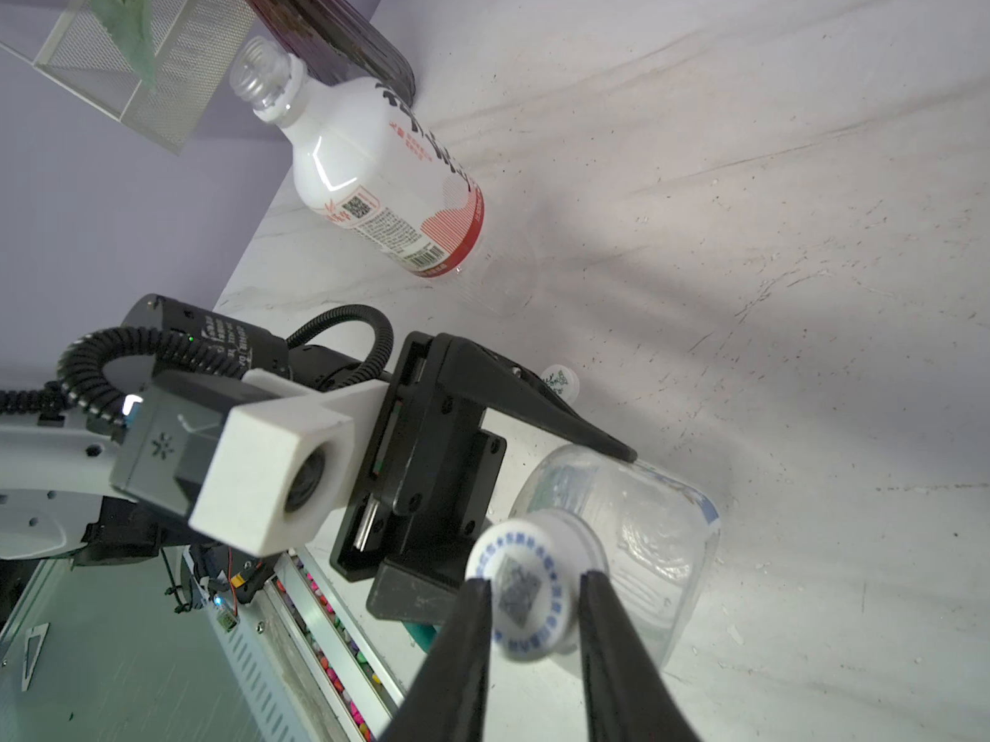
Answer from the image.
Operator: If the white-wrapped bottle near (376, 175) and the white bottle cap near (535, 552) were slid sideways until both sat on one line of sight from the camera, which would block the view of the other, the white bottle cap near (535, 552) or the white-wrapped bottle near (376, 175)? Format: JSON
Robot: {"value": "the white bottle cap"}
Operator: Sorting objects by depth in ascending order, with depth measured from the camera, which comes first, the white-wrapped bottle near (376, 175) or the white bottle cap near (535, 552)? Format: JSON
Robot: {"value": "the white bottle cap"}
